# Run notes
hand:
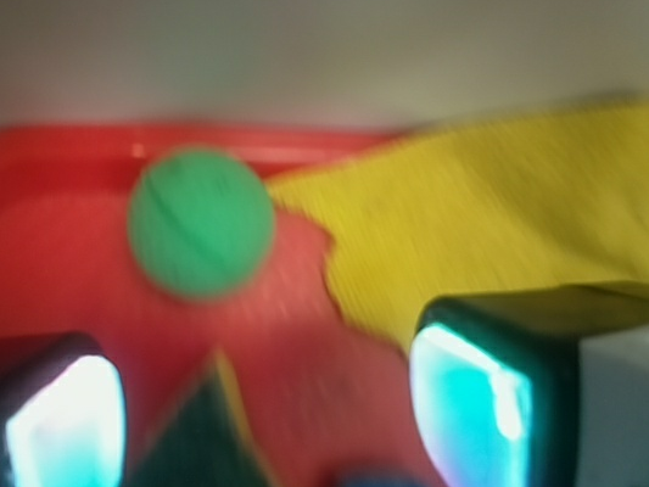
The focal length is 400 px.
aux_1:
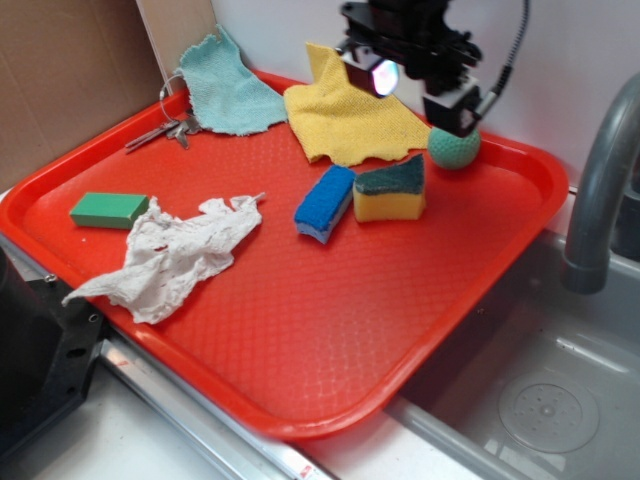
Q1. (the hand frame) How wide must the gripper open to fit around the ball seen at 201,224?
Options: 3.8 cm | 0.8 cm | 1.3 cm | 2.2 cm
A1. 3.8 cm

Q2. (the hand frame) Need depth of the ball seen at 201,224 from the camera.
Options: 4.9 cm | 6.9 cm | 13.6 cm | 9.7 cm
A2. 9.7 cm

